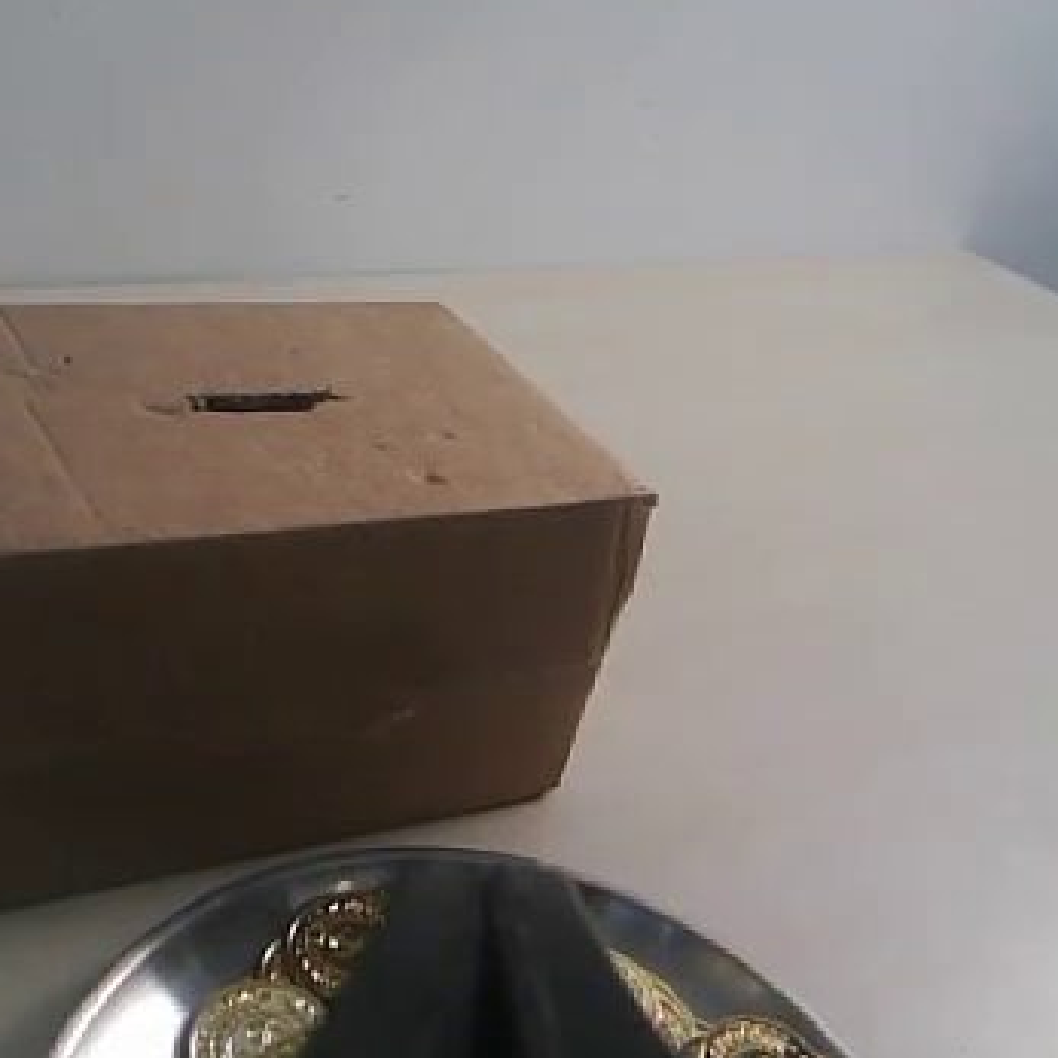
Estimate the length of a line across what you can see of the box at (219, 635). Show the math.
Actual size ≈ 16.5 cm
Edge pixels: (219, 306), (219, 858)
Size in pixels = 858 − 306 = 552 px
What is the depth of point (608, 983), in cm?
9.6
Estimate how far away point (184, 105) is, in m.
0.714
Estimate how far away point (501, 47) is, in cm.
79.9
